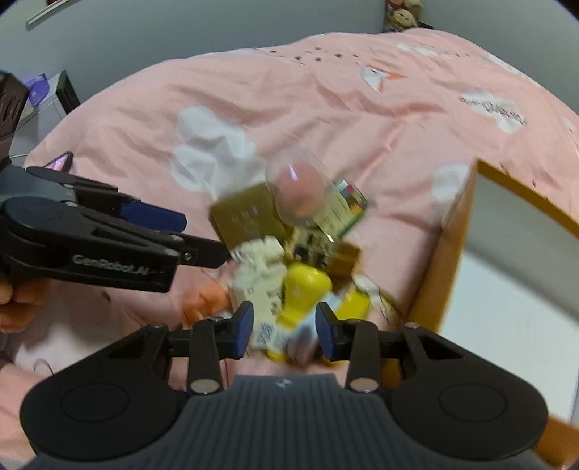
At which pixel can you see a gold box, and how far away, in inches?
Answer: (246, 218), 10.0 in
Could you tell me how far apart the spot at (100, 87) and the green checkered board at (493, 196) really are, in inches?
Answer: No green checkered board in view.
